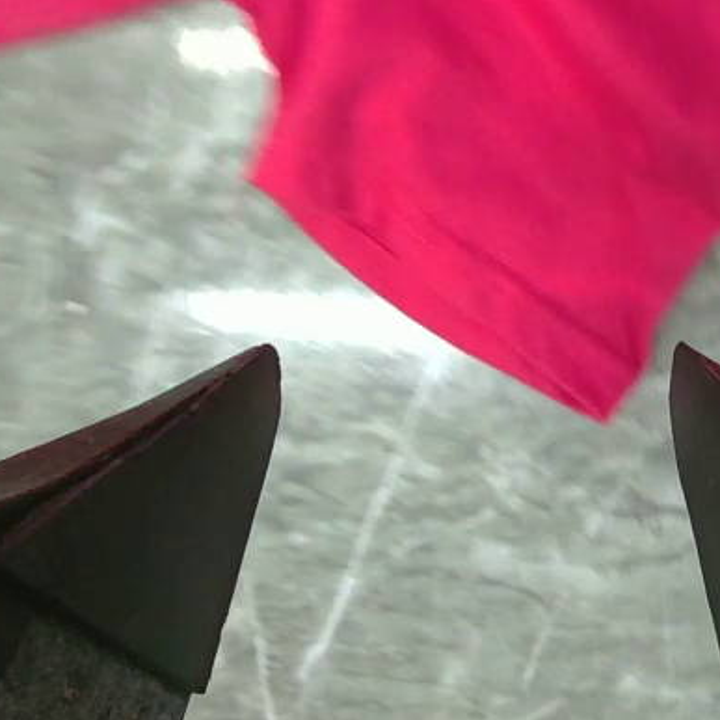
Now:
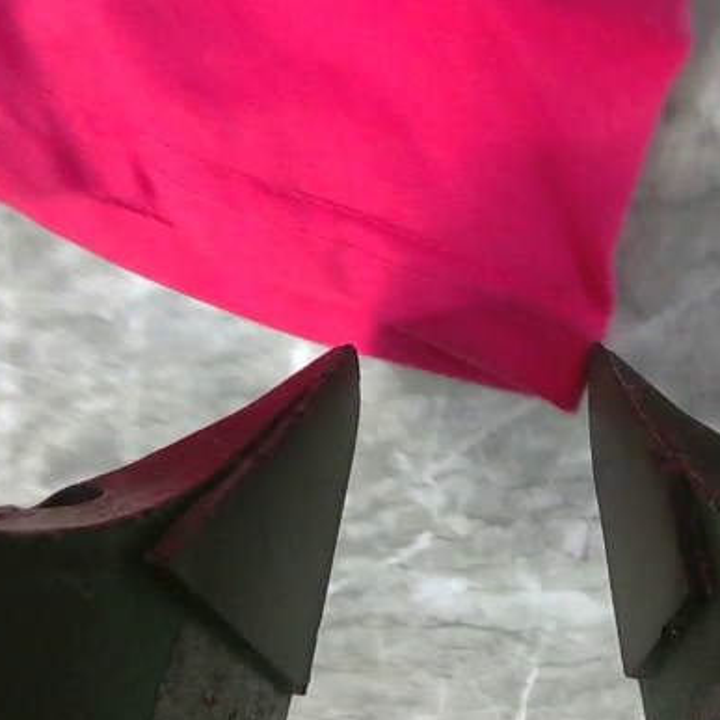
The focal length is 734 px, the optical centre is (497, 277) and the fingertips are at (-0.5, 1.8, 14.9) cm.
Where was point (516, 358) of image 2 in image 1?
[581, 382]
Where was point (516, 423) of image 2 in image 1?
[566, 432]
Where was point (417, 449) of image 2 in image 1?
[497, 443]
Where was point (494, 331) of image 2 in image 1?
[565, 366]
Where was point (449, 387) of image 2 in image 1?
[526, 400]
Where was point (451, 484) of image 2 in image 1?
[514, 472]
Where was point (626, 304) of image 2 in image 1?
[651, 361]
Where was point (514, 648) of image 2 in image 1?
[535, 608]
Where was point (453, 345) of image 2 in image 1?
[544, 367]
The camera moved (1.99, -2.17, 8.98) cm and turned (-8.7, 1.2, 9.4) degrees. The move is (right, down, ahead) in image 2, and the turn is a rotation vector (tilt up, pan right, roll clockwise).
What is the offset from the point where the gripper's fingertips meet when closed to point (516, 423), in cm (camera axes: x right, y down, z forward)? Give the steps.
Same point in image 1: (566, 432)
Lens distortion: small
With the camera's turn undone = (566, 432) rotated by (8.7, -1.2, -9.4) degrees = (564, 307)
Parallax in y = 307 - 423 = -116 px
Pixels from centre = 307 - 277 = 30 px
Depth = (focal length × move down - pixels from centre × move ahead) / parallax = (734 × (-2.17) - 30 × 8.98) / (-116) = (-1592.78 - 269.4) / (-116) = -1862.18 / (-116) = 16.1 cm
Right of the camera = (x - centre x) × depth / focal length = (516 - 497) × 16.1 / 734 = 0.4 cm
Down from the camera = (y - centre y) × depth / focal length = (423 - 277) × 16.1 / 734 = 3.2 cm
From the fingertips = (right, down, depth) - fingertips = (0.4, 3.2, 16.1) - (-0.5, 1.8, 14.9) = (0.9, 1.4, 1.2) cm
Between the fingers? maybe
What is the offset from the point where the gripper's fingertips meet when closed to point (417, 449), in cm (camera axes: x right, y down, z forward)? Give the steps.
Same point in image 1: (497, 443)
Lens distortion: small
With the camera's turn undone = (497, 443) rotated by (8.7, -1.2, -9.4) degrees = (499, 328)
Parallax in y = 328 - 449 = -121 px
Pixels from centre = 328 - 277 = 51 px
Depth = (focal length × move down - pixels from centre × move ahead) / parallax = (734 × (-2.17) - 51 × 8.98) / (-121) = (-1592.78 - 457.98) / (-121) = -2050.76 / (-121) = 16.9 cm
Right of the camera = (x - centre x) × depth / focal length = (417 - 497) × 16.9 / 734 = -1.8 cm
Down from the camera = (y - centre y) × depth / focal length = (449 - 277) × 16.9 / 734 = 4.0 cm
From the fingertips = (right, down, depth) - fingertips = (-1.8, 4.0, 16.9) - (-0.5, 1.8, 14.9) = (-1.3, 2.2, 2.0) cm
Between the fingers? no
